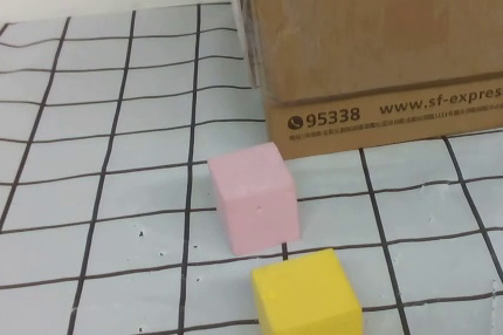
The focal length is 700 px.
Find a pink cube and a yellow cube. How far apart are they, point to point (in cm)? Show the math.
Pink cube: at (254, 183), depth ≈ 32.6 cm
Yellow cube: at (305, 300), depth ≈ 27.0 cm
Offset in the image plane ≈ 5.3 cm
Depth offset = 32.6 - 27.0 = 5.6 cm
Straight-line distance = sqrt(offset in the image plane^2 + depth offset^2) = sqrt(5.3^2 + 5.6^2) = 7.7 cm
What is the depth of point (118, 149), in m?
0.42
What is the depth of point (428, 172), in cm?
38.1
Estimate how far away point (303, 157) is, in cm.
39.7
